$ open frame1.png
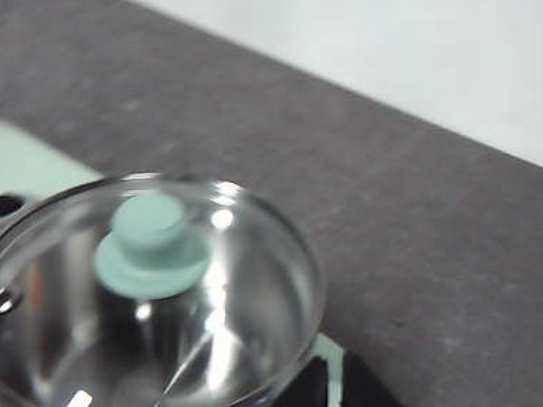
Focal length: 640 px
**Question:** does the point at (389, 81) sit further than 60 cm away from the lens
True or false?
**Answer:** True.

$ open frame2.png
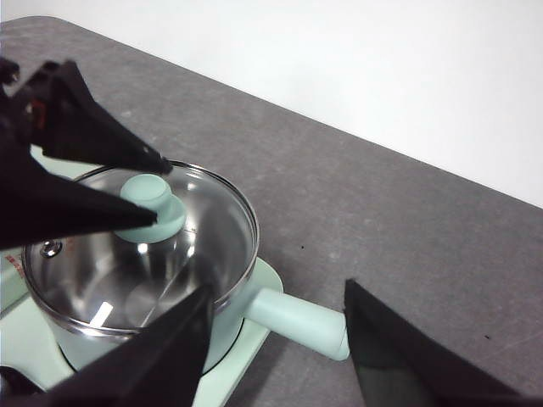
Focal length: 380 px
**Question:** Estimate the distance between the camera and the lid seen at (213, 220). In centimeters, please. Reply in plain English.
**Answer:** That's 31.7 cm.

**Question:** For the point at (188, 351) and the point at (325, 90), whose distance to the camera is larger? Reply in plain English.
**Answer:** The point at (325, 90) is farther.

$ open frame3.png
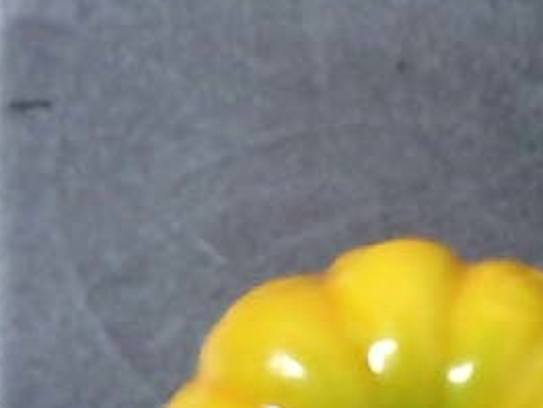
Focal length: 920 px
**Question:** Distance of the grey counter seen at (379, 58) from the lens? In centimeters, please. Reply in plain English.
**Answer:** Around 20.3 cm.

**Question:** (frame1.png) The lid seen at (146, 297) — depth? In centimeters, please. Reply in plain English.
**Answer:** 28.1 cm or so.

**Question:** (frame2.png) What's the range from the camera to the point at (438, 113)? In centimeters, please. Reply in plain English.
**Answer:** Close to 61.5 cm.

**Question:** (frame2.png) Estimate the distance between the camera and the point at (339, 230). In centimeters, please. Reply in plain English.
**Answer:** It's about 51.4 cm away.

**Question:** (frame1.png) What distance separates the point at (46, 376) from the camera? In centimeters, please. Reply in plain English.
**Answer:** Approximately 30.6 cm.

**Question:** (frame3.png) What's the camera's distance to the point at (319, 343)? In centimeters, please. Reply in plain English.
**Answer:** It's 12.5 cm away.

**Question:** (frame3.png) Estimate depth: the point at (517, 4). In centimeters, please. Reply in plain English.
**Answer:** 20.1 cm, roughly.

